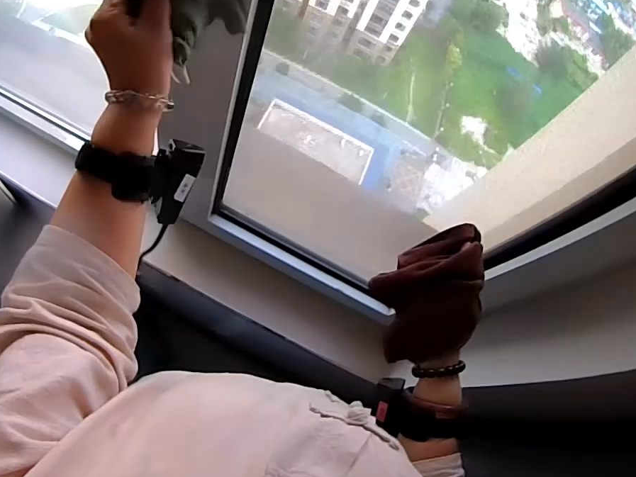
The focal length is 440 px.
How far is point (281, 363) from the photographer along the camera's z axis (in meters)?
1.108

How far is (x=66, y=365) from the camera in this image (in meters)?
0.221

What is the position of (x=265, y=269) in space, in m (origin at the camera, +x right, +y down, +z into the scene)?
(-0.100, 0.060, 0.831)

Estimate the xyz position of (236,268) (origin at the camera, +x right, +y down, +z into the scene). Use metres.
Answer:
(-0.157, 0.059, 0.830)

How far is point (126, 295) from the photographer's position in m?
0.308

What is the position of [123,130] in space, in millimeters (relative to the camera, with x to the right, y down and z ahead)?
(-140, -79, 288)

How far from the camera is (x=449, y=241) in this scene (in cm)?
45.6

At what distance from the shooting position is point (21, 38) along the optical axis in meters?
0.839

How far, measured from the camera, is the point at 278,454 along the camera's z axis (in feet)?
0.784

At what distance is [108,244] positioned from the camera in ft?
0.966

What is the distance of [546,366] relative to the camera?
579mm

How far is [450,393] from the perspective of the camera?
407mm
